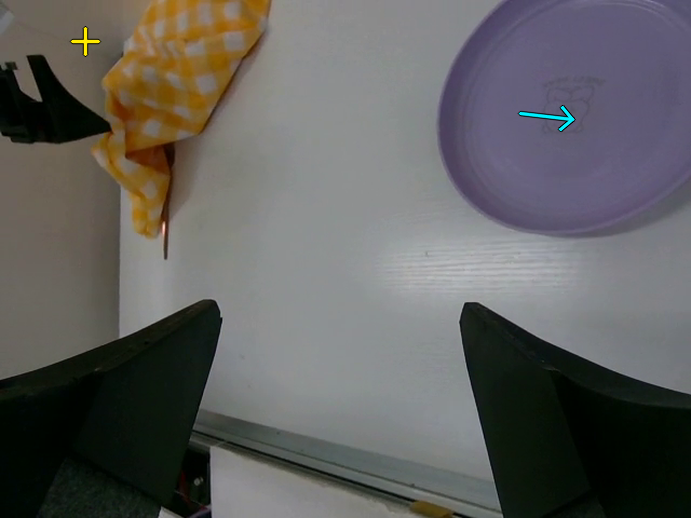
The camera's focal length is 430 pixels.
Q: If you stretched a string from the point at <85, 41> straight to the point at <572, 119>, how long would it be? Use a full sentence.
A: The actual distance between the point at <85, 41> and the point at <572, 119> is close to 94.9 cm.
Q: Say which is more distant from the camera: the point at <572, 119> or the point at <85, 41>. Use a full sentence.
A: Of the point at <572, 119> and the point at <85, 41>, the one sitting further away is the point at <85, 41>.
